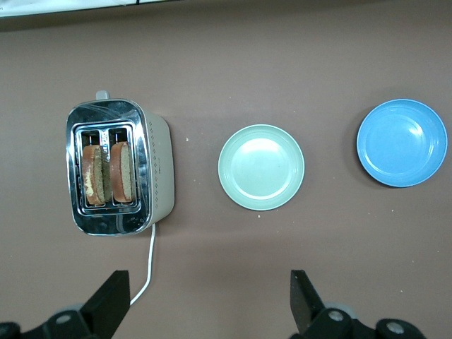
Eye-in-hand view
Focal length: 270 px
Operator: If you were aiming the camera, would you swing it left or right to put the toaster dead centre? Answer in JSON.
Robot: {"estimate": "left"}
Operator: In the camera image, if the gripper moves a little to the right, is it moving away from or toward the toaster? Answer in JSON.
Robot: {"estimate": "away from"}
